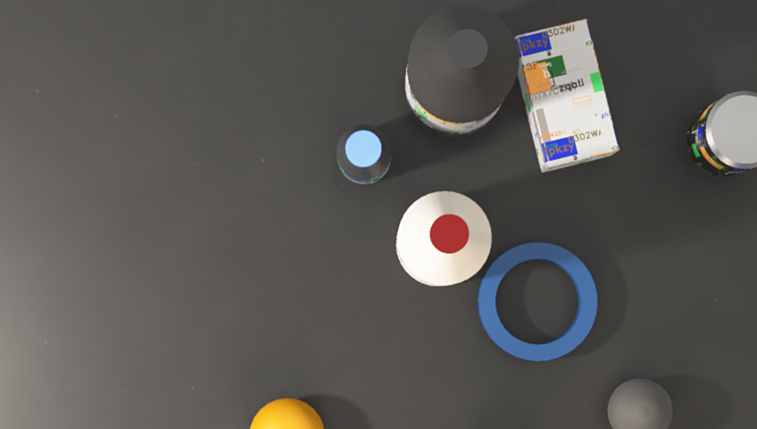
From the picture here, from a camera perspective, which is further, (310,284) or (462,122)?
(310,284)

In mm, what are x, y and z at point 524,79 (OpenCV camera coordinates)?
(128, -118, 1892)

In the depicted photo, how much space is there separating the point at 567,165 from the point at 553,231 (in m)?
0.06

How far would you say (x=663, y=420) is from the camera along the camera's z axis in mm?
1888

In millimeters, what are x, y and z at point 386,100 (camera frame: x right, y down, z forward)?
(8, -103, 1948)

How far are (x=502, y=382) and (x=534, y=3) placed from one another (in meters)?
0.34

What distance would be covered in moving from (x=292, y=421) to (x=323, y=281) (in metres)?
0.14

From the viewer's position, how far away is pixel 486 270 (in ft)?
6.36

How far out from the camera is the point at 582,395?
1938 mm

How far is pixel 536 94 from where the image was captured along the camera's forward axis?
1870 millimetres

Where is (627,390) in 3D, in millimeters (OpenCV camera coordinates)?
(218, 154, 1893)

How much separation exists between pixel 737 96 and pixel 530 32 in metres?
0.19

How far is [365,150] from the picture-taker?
1.81m

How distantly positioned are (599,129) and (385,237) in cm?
22.0

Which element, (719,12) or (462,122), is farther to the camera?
(719,12)

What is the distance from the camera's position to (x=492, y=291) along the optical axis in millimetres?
1918

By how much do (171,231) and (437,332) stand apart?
10.06 inches

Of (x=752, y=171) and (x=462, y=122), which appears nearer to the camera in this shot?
(x=462, y=122)

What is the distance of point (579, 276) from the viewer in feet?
6.29

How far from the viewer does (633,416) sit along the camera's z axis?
1.88 m

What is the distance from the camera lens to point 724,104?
1.83 meters
